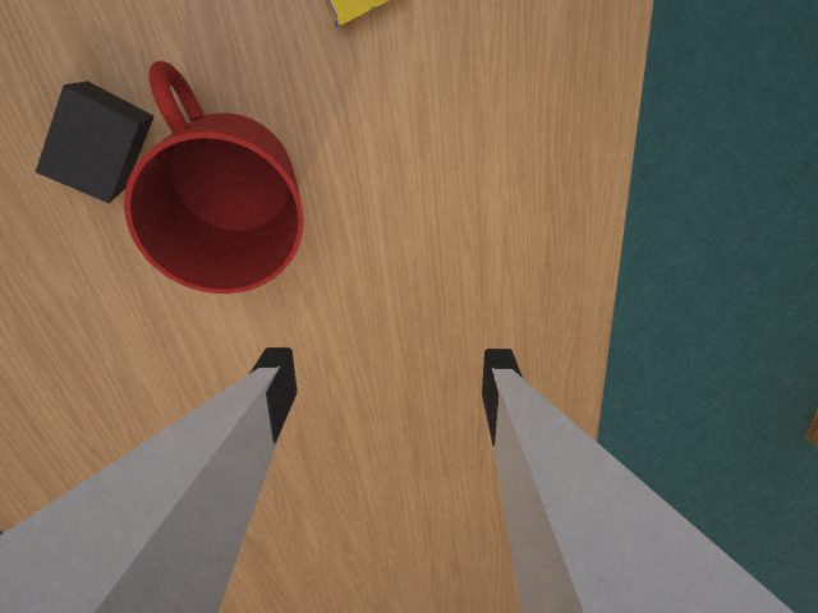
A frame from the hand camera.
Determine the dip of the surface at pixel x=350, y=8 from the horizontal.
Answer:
Around 28°.
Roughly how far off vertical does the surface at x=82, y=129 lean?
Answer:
Around 90°.
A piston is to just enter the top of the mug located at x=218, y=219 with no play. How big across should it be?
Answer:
Around 91 mm.
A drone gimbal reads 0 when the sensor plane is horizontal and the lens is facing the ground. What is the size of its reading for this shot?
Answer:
Around 32°.
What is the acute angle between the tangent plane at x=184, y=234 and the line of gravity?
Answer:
Around 1°.
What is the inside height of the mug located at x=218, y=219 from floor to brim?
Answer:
Around 108 mm.
